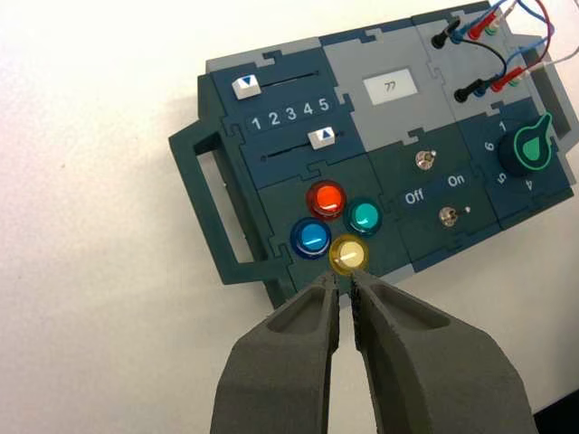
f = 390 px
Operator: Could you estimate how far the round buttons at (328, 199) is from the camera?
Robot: about 308 mm
